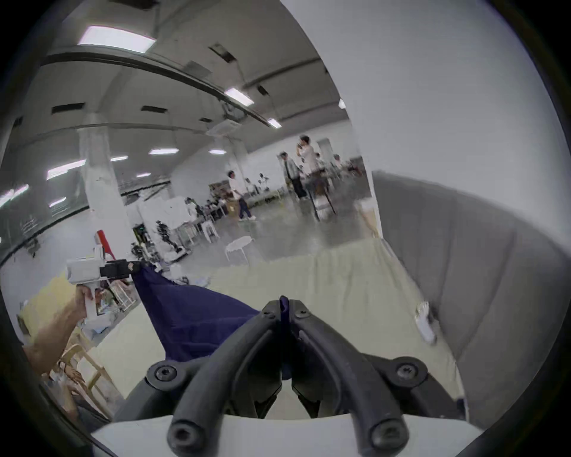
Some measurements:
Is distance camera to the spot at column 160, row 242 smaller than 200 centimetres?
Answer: No
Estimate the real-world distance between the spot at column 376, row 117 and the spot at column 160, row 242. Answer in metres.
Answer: 4.979
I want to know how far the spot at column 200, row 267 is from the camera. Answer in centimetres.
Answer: 292.2
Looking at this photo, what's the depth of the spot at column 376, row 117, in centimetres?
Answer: 60.1
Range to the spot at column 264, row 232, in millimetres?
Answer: 3673
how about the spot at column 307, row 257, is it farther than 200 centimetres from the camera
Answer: No
